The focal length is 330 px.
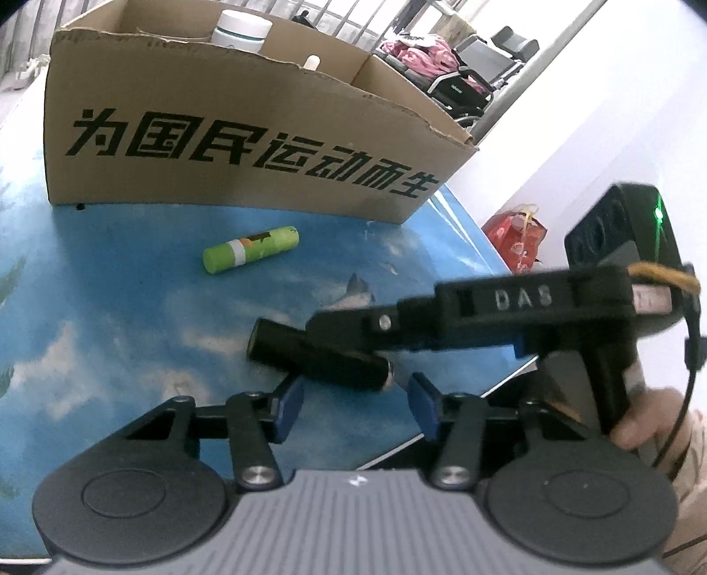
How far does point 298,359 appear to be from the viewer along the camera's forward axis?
0.167m

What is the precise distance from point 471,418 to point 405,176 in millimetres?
220

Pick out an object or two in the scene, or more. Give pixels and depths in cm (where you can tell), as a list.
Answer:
- white wall (619, 89)
- brown cardboard box (220, 132): 16.2 cm
- dark folded wheelchair (481, 74)

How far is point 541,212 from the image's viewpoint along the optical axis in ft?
4.197

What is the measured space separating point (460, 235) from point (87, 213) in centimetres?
39.3

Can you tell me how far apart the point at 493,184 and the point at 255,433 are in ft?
4.504

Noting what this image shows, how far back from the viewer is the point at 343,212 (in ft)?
0.914

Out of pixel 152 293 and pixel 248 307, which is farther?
pixel 248 307

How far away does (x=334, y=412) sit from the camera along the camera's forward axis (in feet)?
0.577

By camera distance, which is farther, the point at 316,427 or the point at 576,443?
the point at 316,427

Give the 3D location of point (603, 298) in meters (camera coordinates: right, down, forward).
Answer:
(0.095, -0.001, 0.100)

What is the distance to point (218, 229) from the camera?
0.673 ft

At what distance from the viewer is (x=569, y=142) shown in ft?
3.059

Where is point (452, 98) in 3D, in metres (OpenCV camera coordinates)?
(0.453, -0.948, 1.276)

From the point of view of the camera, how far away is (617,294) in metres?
0.098

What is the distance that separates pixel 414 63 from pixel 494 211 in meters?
0.754

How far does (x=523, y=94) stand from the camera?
1.039m

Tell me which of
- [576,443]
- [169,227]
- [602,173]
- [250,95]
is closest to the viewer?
[576,443]
